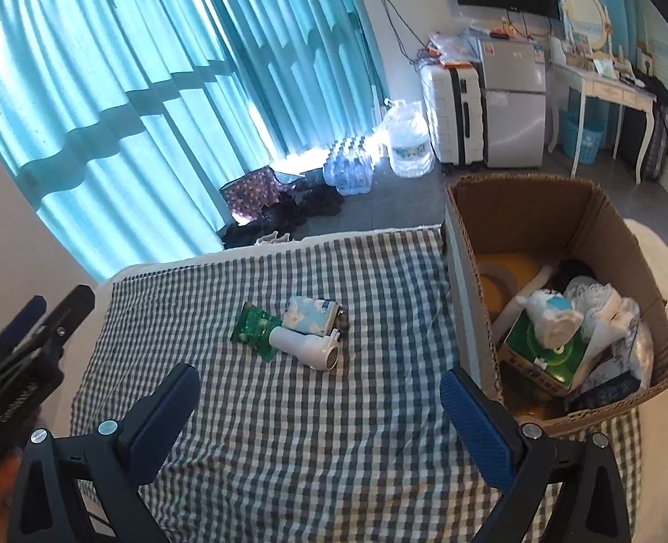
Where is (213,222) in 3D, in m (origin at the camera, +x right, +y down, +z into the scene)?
(-0.640, -0.266, 1.435)

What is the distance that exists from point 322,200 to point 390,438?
4.657 feet

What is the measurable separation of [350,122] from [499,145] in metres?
1.014

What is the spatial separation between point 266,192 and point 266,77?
0.850 m

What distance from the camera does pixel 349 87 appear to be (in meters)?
1.652

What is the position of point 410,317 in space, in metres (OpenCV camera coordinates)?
(0.105, 0.062, 0.386)

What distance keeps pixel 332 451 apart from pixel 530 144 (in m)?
1.797

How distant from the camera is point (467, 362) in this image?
26.2cm

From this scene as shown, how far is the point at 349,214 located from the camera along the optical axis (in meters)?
1.536

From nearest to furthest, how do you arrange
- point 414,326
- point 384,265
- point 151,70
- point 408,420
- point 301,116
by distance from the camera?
point 408,420 → point 414,326 → point 384,265 → point 151,70 → point 301,116

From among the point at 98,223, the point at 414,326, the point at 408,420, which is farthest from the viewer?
the point at 98,223

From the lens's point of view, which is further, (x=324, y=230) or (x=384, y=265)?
(x=324, y=230)

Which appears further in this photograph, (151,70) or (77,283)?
(151,70)

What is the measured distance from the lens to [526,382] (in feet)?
0.806

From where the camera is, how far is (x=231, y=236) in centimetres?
153.6

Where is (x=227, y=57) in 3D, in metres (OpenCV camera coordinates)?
(-0.672, -1.417, 1.423)

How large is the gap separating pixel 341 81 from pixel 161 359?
73.78 inches

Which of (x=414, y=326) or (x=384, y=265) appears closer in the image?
(x=414, y=326)

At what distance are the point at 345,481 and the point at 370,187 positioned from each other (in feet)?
5.161

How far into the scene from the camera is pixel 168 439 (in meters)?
0.071

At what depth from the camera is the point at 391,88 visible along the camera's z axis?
5.127ft

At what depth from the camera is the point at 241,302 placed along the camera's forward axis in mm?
485

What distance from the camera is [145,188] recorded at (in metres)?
0.944
